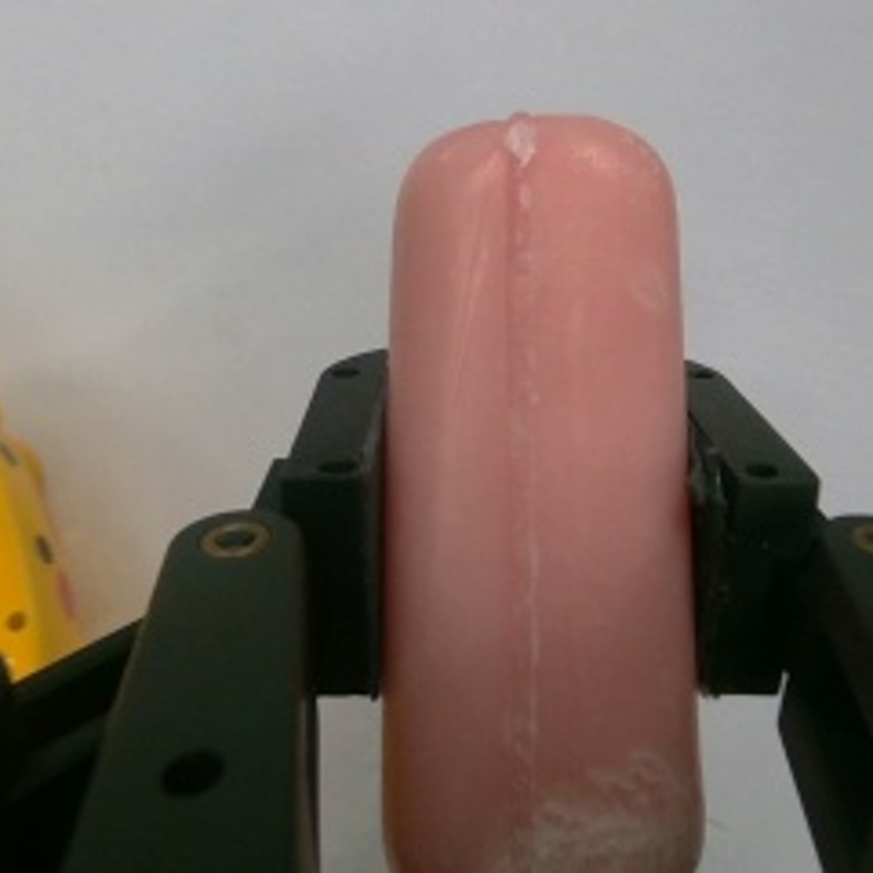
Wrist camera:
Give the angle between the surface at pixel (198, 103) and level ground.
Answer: 0°.
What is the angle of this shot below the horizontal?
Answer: 72°.
